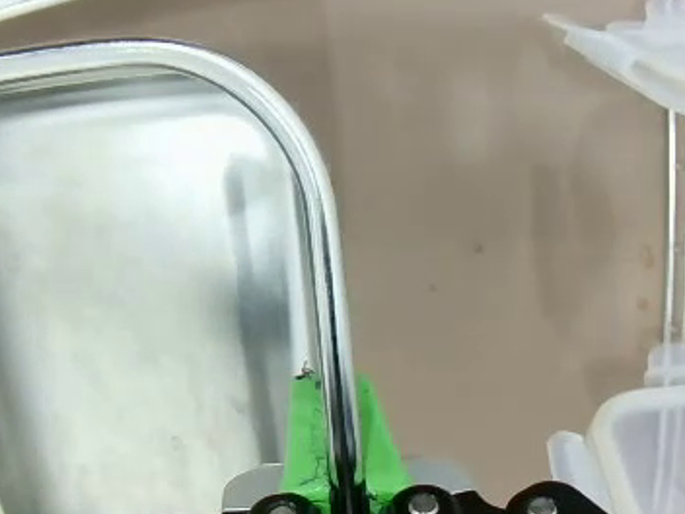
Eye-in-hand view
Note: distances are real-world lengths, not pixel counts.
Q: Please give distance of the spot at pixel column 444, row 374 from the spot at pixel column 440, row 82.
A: Approximately 5.1 inches.
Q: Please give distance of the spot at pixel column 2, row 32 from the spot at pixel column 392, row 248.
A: Approximately 8.8 inches.
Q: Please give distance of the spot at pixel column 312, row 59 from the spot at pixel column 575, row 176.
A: Approximately 5.0 inches.
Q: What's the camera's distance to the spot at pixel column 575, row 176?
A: Approximately 11.6 inches.
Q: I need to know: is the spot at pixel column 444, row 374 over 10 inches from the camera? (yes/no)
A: Yes.
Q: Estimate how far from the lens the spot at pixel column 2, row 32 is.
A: Approximately 12.5 inches.
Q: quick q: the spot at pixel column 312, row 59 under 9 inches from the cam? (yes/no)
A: No.
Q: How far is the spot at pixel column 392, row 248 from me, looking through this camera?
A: Approximately 12.2 inches.
